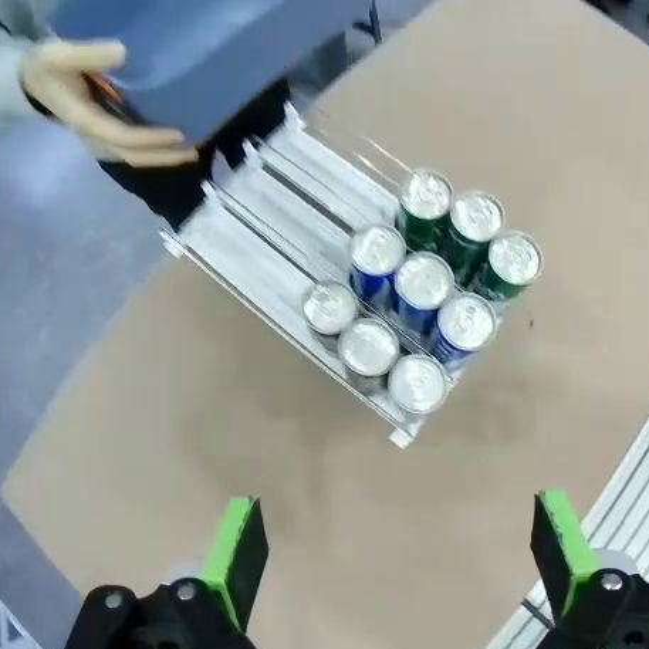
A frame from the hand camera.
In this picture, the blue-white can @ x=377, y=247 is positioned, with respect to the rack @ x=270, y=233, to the right.
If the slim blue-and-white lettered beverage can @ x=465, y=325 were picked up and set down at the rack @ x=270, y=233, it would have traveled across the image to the left.
